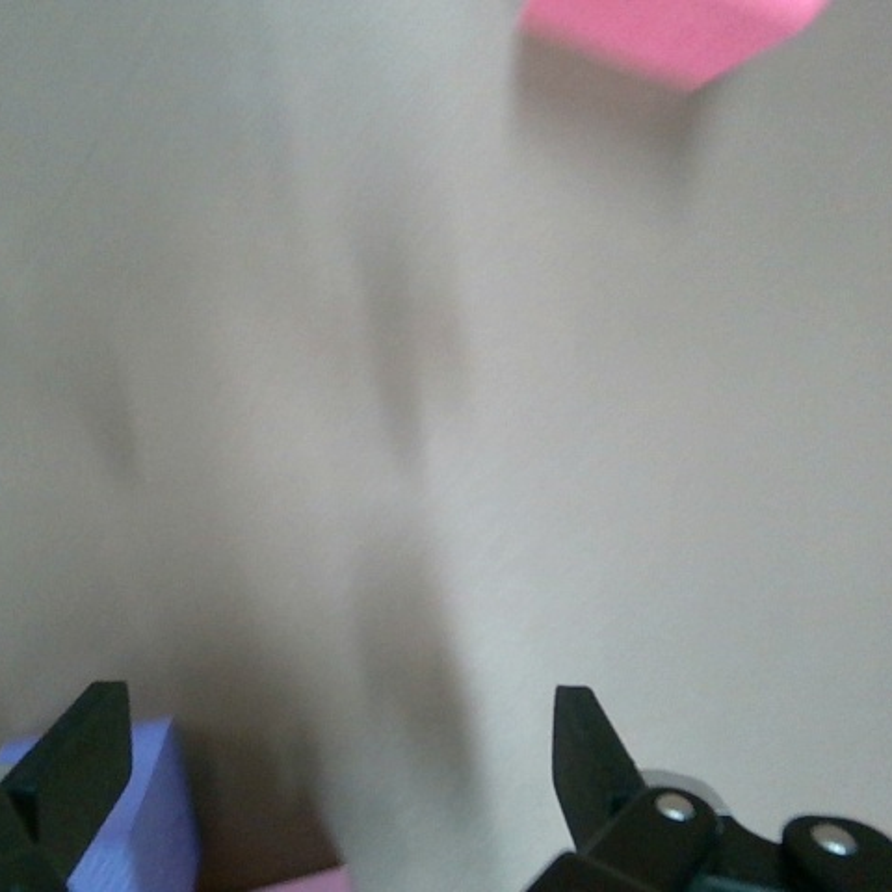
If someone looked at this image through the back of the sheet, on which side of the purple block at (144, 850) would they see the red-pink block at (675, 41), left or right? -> left
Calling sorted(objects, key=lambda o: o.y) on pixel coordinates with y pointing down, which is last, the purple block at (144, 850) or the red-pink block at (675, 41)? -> the purple block
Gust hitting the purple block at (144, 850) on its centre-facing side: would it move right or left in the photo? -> left
